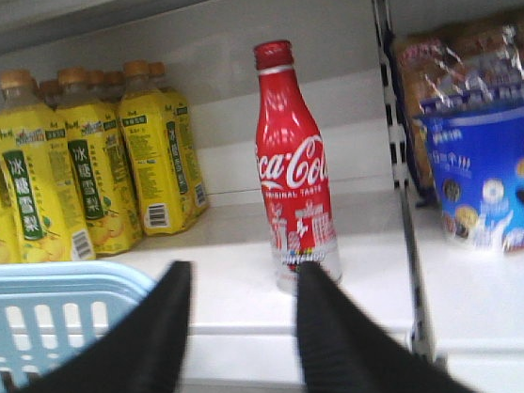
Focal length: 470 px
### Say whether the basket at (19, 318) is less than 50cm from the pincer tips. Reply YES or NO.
YES

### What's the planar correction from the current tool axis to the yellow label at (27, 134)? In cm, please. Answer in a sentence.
The sideways and vertical offset from the gripper's axis to the yellow label at (27, 134) is 20.2cm left and 4.8cm down.

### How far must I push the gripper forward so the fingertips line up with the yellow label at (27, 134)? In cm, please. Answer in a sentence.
The gripper's remaining advance to be level with the yellow label at (27, 134) is 32.8cm.

